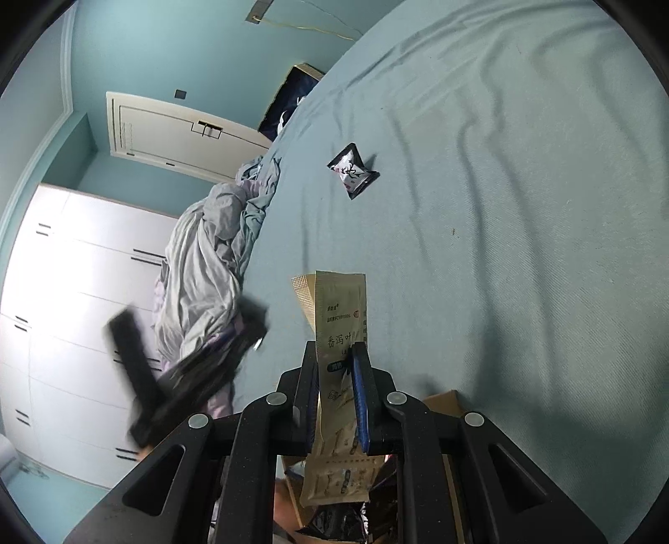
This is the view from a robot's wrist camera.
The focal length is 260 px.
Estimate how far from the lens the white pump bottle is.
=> I can't see the white pump bottle here.
I need to know which of the spot at <248, 156> and the spot at <518, 280> is farther from the camera.
=> the spot at <248, 156>
camera to the lone packet distance pls
=> approximately 32.8 cm
Which lies at the greater depth: the spot at <374, 192> or the tall beige sachet?
=> the spot at <374, 192>
Tell me the distance between the door near <175, 134> and the spot at <168, 345>.
=> approximately 208.7 cm
Not the pixel distance, the real one: how far is the spot at <309, 376> from the spot at <552, 249>?
=> approximately 17.6 cm
The open cardboard box is how far from the camera?
=> approximately 16.1 cm
